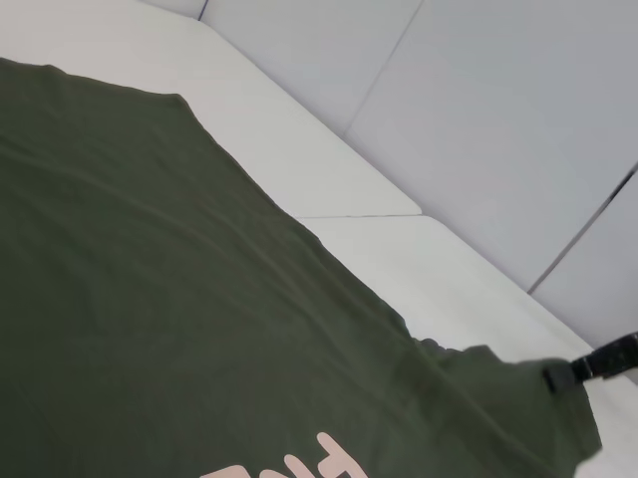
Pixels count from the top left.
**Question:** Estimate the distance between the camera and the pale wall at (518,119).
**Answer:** 31.2 inches

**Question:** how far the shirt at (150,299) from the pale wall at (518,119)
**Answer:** 22.7 inches

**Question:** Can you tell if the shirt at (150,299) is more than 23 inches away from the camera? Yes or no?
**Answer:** No

